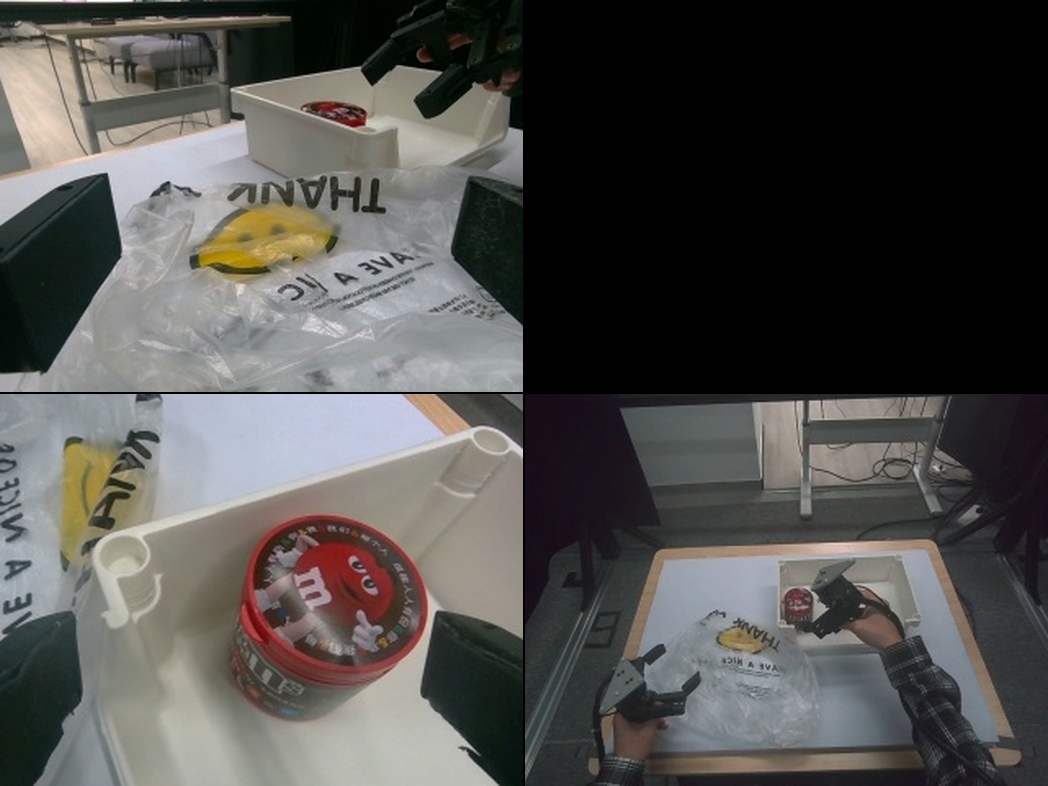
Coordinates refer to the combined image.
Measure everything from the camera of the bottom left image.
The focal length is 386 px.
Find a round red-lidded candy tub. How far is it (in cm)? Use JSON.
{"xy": [325, 613], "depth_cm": 12.6}
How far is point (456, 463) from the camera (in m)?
0.18
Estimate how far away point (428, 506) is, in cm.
19.9
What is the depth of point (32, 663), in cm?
6.6
